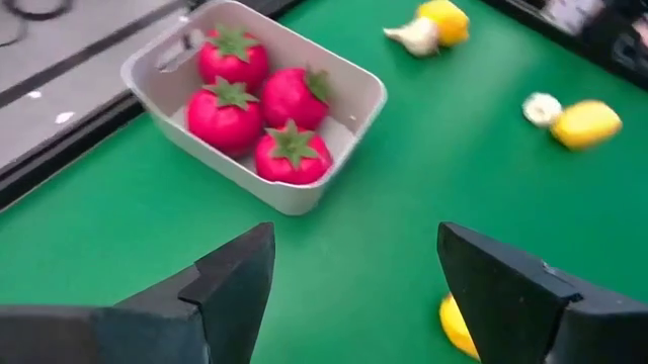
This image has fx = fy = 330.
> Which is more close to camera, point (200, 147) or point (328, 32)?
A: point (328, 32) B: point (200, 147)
B
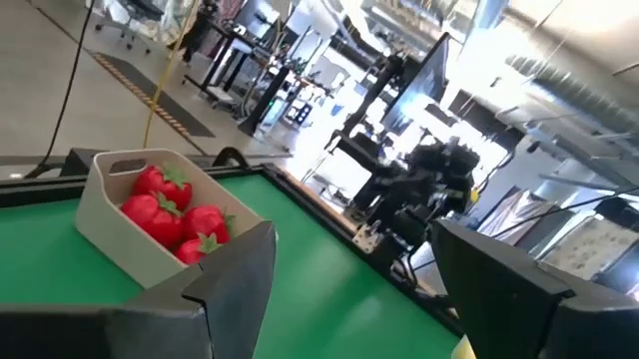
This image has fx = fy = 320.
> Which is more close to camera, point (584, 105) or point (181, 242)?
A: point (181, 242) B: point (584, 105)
A
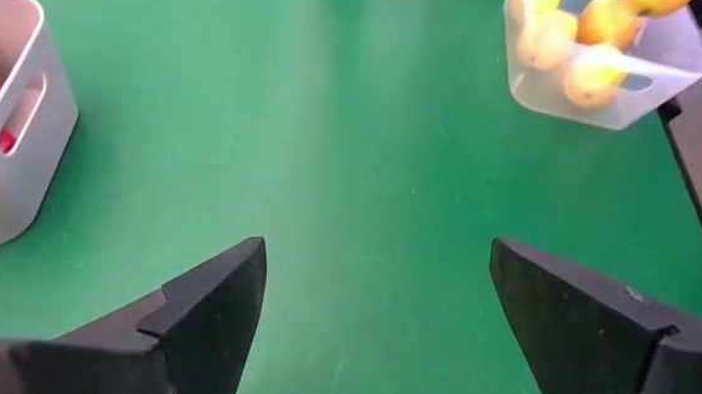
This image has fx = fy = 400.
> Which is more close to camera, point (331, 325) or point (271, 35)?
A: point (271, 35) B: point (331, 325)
B
